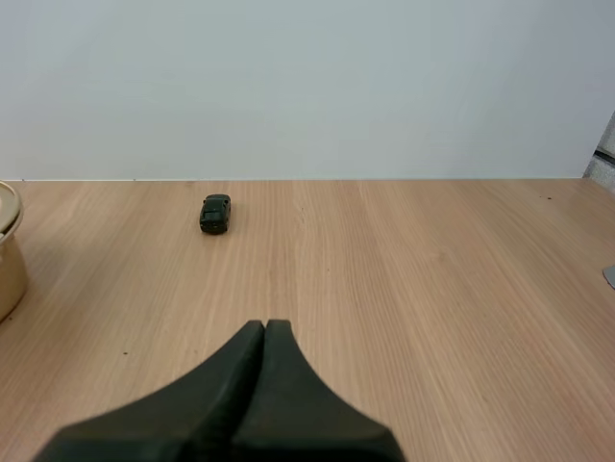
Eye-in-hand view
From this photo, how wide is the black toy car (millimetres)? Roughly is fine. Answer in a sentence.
For the black toy car, the width is 29 millimeters.
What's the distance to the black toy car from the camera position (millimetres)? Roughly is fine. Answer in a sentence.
The black toy car sits 378 millimeters from the camera.
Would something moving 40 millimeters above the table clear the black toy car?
yes
